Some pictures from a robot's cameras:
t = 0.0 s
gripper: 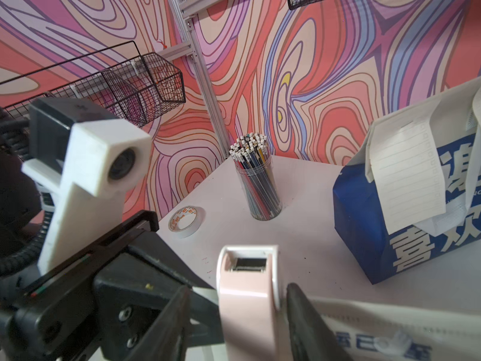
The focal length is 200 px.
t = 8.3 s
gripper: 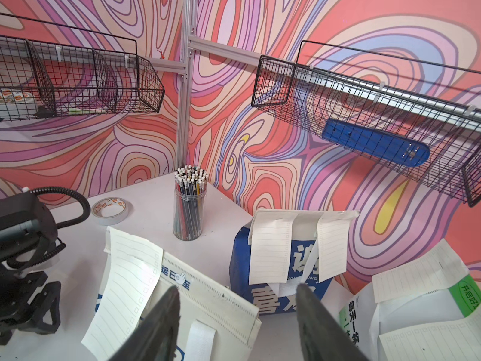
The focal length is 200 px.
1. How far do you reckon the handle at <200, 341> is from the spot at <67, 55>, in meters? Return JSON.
{"answer_m": 0.640}
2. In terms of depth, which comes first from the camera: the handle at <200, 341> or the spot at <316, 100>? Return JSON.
{"answer": "handle at <200, 341>"}
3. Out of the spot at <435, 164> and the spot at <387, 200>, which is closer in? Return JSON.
{"answer": "spot at <435, 164>"}
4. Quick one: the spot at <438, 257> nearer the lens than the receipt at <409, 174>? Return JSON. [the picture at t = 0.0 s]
{"answer": false}
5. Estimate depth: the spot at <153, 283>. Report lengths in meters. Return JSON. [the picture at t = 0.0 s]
{"answer_m": 0.117}
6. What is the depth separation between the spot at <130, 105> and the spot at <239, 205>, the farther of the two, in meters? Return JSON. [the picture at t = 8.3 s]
{"answer_m": 0.146}
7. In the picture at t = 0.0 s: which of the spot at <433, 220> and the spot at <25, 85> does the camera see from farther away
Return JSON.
{"answer": "spot at <25, 85>"}
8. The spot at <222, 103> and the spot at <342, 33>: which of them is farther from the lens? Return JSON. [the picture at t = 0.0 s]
{"answer": "spot at <222, 103>"}
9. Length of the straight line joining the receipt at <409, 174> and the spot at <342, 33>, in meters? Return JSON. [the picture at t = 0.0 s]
{"answer_m": 0.348}
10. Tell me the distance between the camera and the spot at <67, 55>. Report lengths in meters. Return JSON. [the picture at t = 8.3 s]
{"answer_m": 0.486}
